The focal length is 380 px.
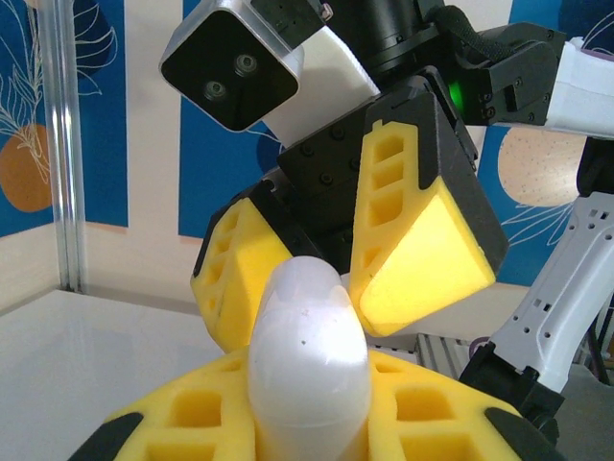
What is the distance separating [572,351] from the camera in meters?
0.362

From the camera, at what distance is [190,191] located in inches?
28.94

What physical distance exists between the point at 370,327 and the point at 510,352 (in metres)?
0.352

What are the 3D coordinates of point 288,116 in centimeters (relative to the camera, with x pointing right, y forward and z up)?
(-0.8, 16.6, 5.0)

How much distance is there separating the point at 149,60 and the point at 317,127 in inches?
25.74

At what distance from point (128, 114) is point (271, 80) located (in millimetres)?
687

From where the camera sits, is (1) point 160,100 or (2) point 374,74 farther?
(1) point 160,100

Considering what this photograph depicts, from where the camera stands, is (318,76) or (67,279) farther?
(67,279)

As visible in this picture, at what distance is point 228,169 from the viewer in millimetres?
712

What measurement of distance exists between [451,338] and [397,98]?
68.5 cm

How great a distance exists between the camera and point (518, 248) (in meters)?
0.659

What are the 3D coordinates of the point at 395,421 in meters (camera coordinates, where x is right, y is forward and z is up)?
(0.014, 0.061, -0.031)

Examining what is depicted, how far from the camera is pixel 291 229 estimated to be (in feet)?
0.566

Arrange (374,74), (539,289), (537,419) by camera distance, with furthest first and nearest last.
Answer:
(539,289)
(537,419)
(374,74)

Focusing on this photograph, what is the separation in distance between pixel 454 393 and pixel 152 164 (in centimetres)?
75.9

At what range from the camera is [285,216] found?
17.3cm

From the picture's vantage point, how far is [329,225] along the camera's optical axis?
0.177 metres

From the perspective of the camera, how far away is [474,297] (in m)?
0.694

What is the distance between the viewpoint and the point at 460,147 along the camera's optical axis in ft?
0.381

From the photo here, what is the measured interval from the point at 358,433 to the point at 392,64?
18.8cm

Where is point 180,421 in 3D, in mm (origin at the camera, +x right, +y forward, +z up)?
(-23, 69, -35)

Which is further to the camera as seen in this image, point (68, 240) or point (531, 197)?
point (68, 240)

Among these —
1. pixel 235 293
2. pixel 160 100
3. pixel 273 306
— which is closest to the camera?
pixel 273 306
